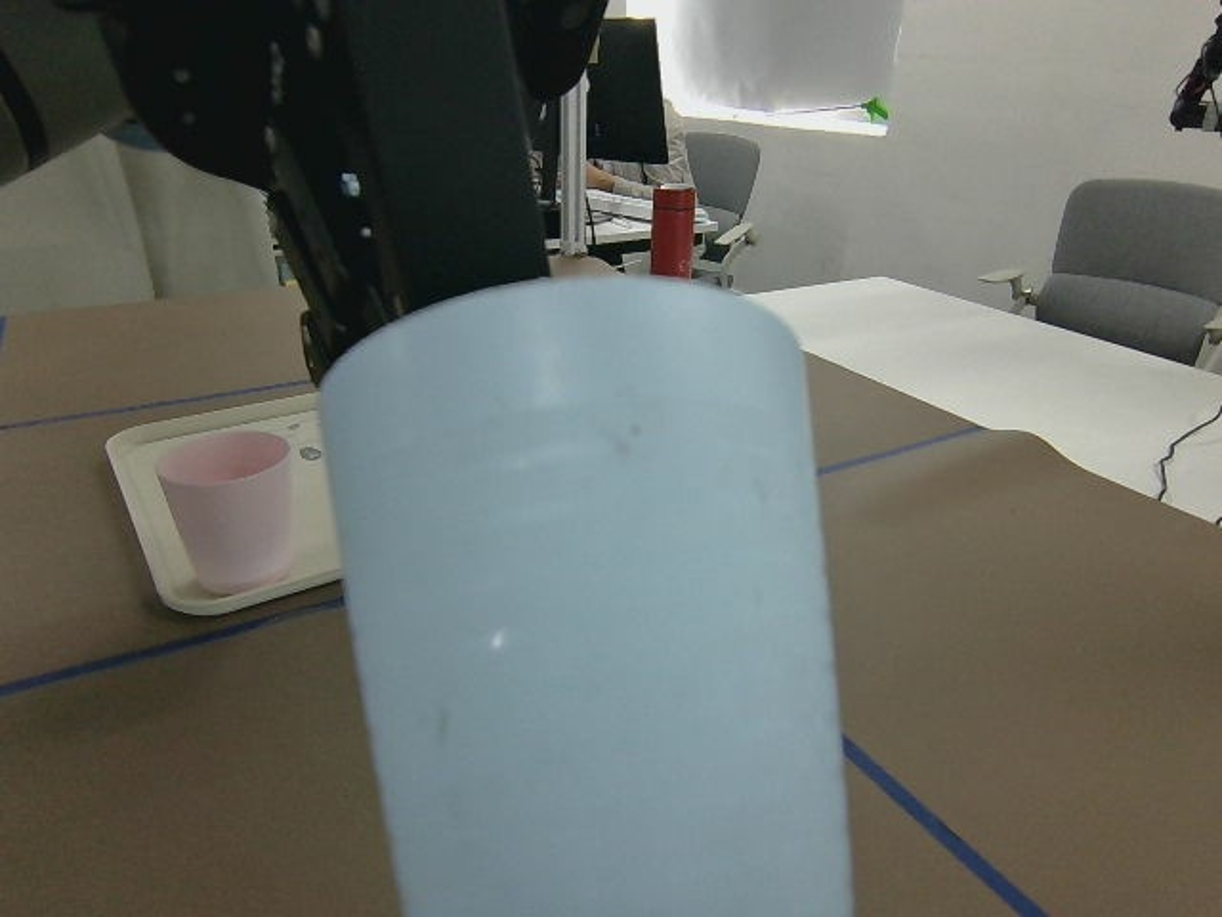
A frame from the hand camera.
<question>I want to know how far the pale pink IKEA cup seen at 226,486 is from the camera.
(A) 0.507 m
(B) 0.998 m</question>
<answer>(A)</answer>
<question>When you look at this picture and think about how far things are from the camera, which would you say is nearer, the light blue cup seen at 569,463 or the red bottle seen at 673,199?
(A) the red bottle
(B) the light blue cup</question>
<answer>(B)</answer>
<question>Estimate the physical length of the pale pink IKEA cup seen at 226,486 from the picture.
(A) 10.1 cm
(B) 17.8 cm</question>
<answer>(A)</answer>
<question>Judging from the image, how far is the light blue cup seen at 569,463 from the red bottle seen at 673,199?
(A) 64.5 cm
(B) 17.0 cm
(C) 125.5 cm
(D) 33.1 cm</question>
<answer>(C)</answer>
